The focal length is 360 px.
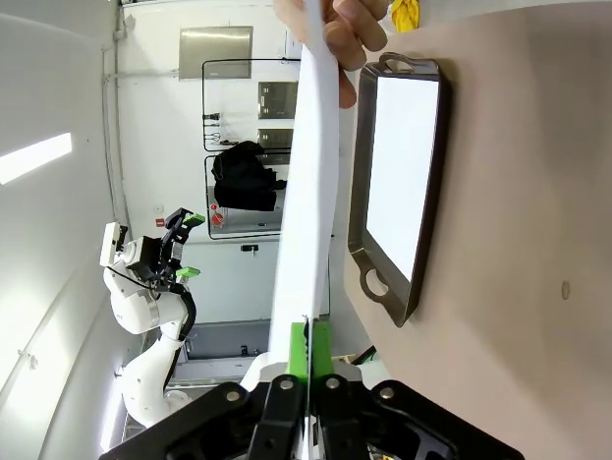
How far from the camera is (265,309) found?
16.168 feet

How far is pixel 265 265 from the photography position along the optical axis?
4702 mm

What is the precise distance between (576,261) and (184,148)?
4185 mm

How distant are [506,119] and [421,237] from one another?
0.642 ft

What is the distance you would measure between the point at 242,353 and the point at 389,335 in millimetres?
4869

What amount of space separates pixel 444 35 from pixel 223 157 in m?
3.745

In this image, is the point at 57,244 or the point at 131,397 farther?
the point at 57,244

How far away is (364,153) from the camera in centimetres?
66.1

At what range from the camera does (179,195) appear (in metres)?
4.142

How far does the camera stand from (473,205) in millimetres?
369

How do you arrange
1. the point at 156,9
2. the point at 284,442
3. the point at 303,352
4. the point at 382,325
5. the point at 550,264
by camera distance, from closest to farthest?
1. the point at 284,442
2. the point at 303,352
3. the point at 550,264
4. the point at 382,325
5. the point at 156,9

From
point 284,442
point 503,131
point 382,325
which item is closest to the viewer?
point 284,442

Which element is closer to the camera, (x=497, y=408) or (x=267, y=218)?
(x=497, y=408)

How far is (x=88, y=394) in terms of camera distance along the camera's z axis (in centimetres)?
257.3

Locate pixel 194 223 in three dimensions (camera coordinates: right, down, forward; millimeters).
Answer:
(-192, -11, 586)

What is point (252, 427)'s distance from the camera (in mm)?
96

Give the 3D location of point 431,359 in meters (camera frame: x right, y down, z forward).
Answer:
(0.183, 0.188, 0.470)

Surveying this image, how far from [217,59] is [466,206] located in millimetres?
3930

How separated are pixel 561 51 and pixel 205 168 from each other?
4.132m

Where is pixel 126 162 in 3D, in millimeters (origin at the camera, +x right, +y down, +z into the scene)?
(-2188, -828, 3885)

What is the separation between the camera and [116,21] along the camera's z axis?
323.4 centimetres

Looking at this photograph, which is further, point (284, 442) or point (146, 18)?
point (146, 18)

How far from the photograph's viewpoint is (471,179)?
0.370 meters
